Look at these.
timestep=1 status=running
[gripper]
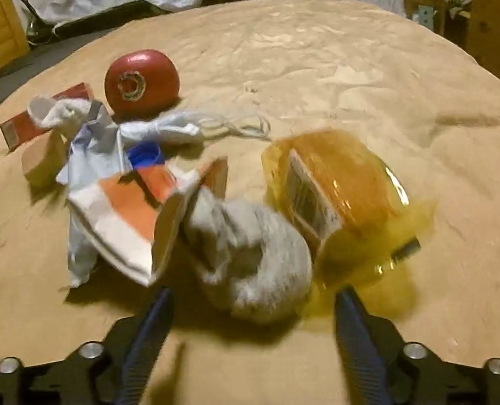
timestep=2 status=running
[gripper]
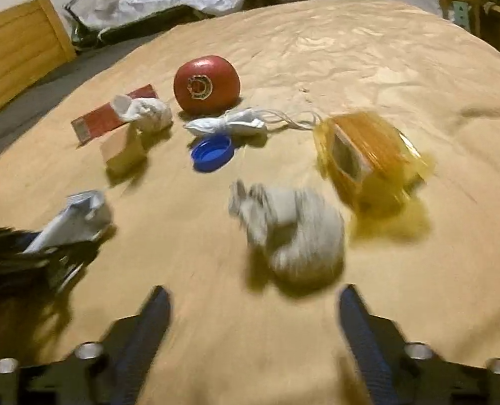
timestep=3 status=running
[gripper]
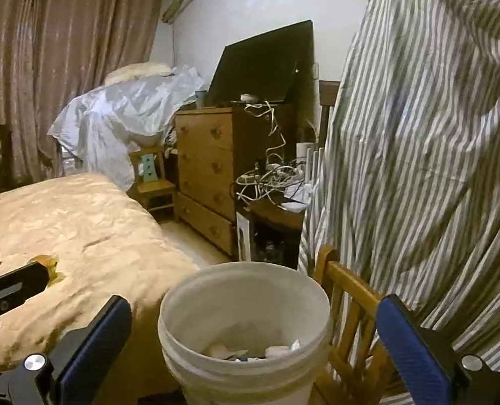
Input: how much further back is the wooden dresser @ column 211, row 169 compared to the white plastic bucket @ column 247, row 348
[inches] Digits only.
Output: 46.4
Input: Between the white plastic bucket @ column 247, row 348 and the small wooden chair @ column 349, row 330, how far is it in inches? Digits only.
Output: 7.9
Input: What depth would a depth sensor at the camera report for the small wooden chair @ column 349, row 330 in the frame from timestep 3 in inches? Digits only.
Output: 19.7
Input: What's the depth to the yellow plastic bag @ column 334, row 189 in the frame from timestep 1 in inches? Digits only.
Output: 4.7
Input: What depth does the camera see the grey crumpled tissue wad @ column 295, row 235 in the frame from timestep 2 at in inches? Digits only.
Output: 6.3
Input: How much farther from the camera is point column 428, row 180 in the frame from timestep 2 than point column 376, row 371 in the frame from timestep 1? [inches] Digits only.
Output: 5.1
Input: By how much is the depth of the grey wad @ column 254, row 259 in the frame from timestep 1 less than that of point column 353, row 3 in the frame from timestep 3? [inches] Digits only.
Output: 42.5
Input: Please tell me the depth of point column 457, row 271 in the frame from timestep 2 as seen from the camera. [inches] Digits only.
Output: 5.5
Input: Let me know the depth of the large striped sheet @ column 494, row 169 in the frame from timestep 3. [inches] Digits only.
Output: 20.5
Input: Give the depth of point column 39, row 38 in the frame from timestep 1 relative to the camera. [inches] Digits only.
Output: 52.9
